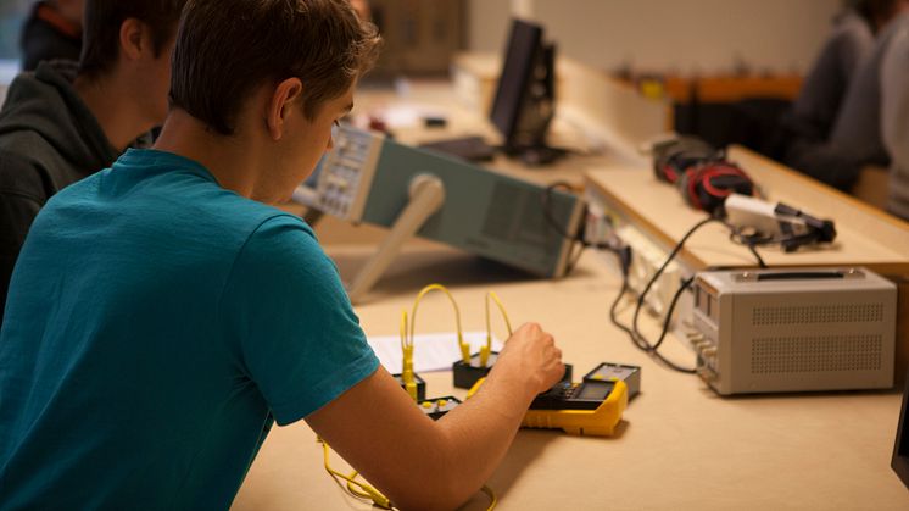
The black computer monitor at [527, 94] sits 386 cm from the camera.
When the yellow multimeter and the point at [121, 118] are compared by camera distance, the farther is the point at [121, 118].
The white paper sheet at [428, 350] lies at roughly 247 cm from the camera.
